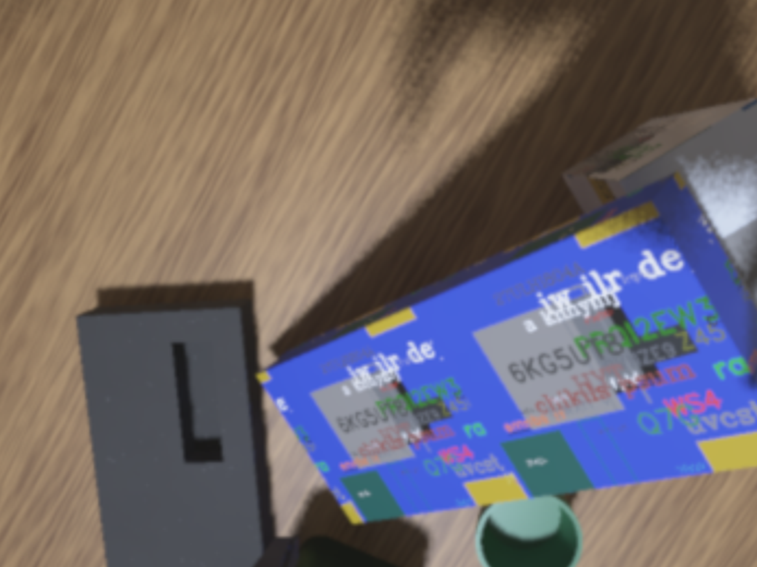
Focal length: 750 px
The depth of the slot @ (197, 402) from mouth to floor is 16 mm.
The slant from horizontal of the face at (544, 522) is 1°.
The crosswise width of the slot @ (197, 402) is 18 mm.
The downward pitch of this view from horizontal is 79°.
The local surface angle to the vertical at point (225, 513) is 90°.
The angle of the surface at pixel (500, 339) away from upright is 52°.
